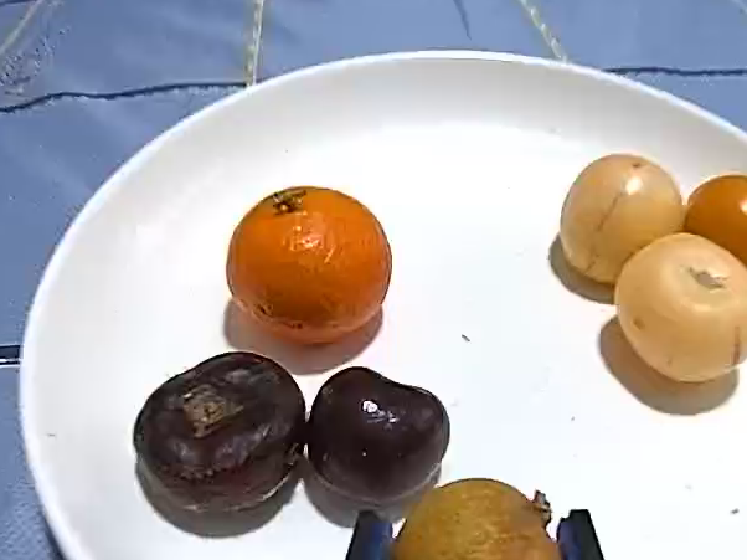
To slide the small orange fruit at <740, 226> away from the centre of the photo, which side of it should I push, left or right?

Left.

If I'm looking into the lens and want the small orange fruit at <740, 226> moved next to the orange mandarin at <309, 263>, do I move it to my left or right?

Right.

